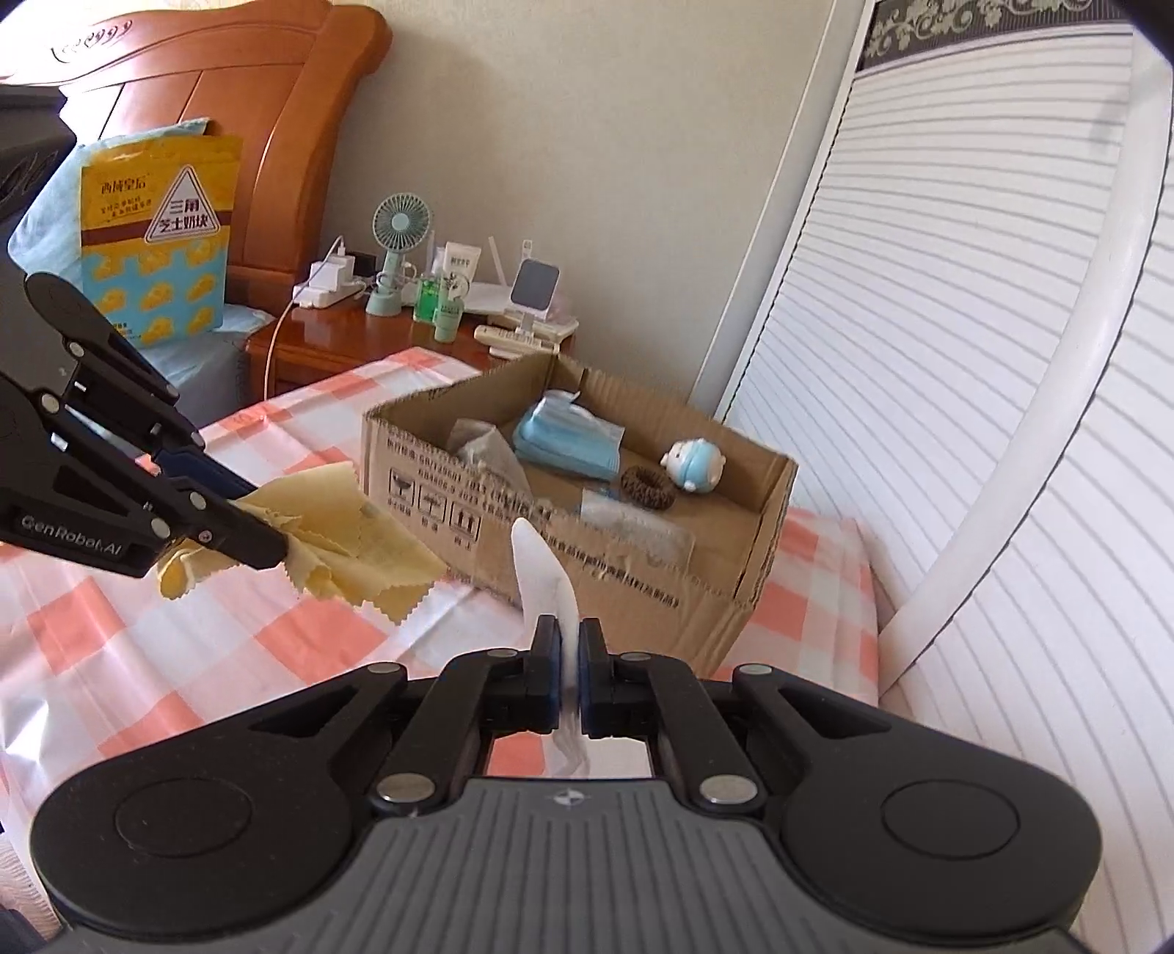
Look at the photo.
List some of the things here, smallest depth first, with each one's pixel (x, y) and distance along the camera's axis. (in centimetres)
cardboard box: [467, 516], 30.9 cm
clear plastic bag: [479, 445], 35.5 cm
clear plastic bag: [668, 543], 36.7 cm
blue tissue pack: [558, 433], 42.4 cm
brown hair tie: [648, 487], 43.2 cm
blue white toy: [694, 465], 44.9 cm
yellow snack bag: [155, 214], 51.4 cm
green handheld fan: [401, 221], 78.4 cm
white power strip: [306, 296], 79.6 cm
white power strip: [509, 345], 81.3 cm

